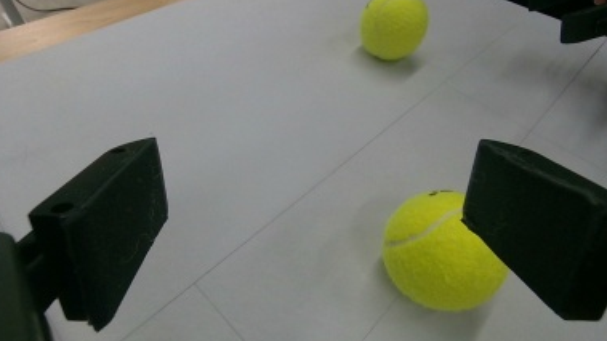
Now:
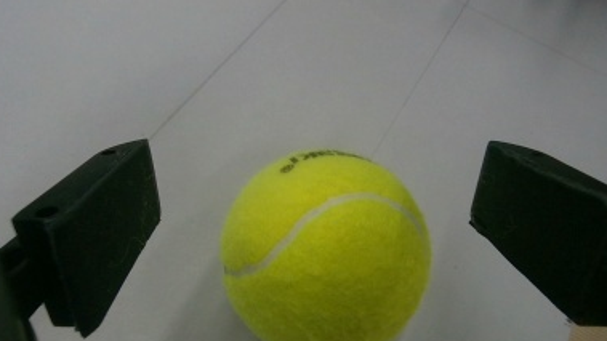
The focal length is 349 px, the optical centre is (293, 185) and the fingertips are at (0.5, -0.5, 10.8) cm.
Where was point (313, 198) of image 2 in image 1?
[452, 206]
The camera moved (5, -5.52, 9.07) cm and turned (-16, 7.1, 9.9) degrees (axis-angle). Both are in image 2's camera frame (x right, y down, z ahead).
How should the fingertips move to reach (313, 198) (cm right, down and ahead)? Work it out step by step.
In image 1: (452, 206)
Lens distortion: small
Without the rotation = (452, 206) rotated by (16, -7.1, -9.9) degrees = (399, 85)
Shift in y = 85 - 198 = -113 px
Pixels from centre = 85 - 185 = -100 px
Depth = (focal length * move down - pixels from centre * move ahead) / shift = (349 * (-5.52) - (-100) * 9.07) / (-113) = (-1926.48 - (-907)) / (-113) = -1019.48 / (-113) = 9.0 cm
Right of the camera = (x - centre x) * depth / focal length = (313 - 293) * 9.0 / 349 = 0.5 cm
Down from the camera = (y - centre y) * depth / focal length = (198 - 185) * 9.0 / 349 = 0.3 cm
From the fingertips = (right, down, depth) - fingertips = (0.5, 0.3, 9.0) - (0.5, -0.5, 10.8) = (0.0, 0.8, -1.8) cm
Between the fingers? yes
